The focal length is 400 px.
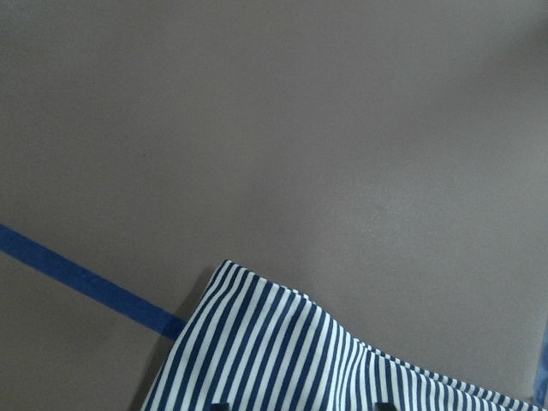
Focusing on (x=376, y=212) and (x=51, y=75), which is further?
(x=376, y=212)

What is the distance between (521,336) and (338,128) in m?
0.170

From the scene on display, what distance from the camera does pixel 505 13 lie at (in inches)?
12.12

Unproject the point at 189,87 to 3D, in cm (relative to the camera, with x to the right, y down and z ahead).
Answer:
(-4.6, -6.6, 21.8)

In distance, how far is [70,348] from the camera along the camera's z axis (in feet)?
0.571

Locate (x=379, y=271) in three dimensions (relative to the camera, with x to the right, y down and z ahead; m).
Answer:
(0.060, 0.036, 0.226)

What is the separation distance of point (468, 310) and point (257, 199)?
143 millimetres

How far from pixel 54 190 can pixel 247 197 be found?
9.3cm

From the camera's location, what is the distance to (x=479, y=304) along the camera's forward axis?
240mm

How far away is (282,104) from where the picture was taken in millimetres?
232

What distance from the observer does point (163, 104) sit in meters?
0.211

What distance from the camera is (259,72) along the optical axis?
0.763 ft

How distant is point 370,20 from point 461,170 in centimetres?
11.7

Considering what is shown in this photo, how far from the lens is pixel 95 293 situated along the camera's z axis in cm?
18.2

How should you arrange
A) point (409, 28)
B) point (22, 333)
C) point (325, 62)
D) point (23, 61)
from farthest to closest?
point (409, 28) → point (325, 62) → point (23, 61) → point (22, 333)

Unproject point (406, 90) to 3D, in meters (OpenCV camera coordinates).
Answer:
(0.087, -0.077, 0.262)

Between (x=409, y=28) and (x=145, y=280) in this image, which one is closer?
(x=145, y=280)

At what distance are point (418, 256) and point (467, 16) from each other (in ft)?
0.623

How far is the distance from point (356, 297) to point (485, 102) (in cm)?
17.3

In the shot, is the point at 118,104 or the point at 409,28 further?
the point at 409,28

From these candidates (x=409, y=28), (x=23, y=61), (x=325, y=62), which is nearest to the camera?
(x=23, y=61)

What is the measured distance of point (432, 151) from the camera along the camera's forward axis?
0.257 metres

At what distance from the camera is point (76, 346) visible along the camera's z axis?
0.175m
